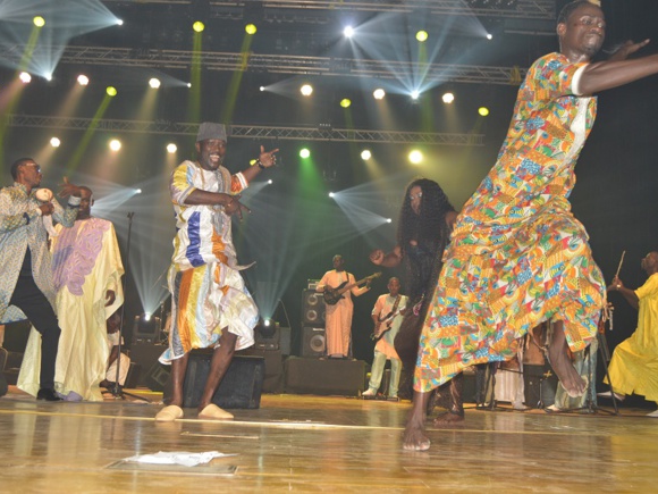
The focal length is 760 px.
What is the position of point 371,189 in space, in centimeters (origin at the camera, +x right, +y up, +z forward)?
(86, 116, 1538)

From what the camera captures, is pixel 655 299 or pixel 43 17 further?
pixel 43 17

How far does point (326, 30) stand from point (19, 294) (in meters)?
8.06

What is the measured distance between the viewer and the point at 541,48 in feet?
41.8

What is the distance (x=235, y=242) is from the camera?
51.2ft

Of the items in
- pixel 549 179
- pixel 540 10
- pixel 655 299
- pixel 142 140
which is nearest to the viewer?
pixel 549 179

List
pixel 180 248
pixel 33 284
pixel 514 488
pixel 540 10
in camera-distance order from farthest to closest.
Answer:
pixel 540 10, pixel 33 284, pixel 180 248, pixel 514 488

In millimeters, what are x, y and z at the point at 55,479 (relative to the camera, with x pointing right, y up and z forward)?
(-653, -554, 1804)

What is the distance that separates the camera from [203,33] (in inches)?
507

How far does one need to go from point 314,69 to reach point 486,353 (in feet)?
34.7

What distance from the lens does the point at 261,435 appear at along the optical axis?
11.1 ft

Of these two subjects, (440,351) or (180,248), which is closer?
(440,351)

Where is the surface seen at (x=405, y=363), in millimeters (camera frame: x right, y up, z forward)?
(595, -909, 5948)

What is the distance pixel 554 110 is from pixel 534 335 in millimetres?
1913

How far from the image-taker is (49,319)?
6131 millimetres

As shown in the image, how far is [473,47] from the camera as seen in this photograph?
42.4ft

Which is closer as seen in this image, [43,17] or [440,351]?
[440,351]

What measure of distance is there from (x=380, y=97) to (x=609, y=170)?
4.50 m

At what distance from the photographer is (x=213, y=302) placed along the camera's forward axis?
15.8 ft

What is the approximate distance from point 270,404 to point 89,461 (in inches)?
198

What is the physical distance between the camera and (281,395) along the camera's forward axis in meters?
10.7

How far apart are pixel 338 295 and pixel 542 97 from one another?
9353mm

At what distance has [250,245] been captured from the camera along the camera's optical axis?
51.3 feet
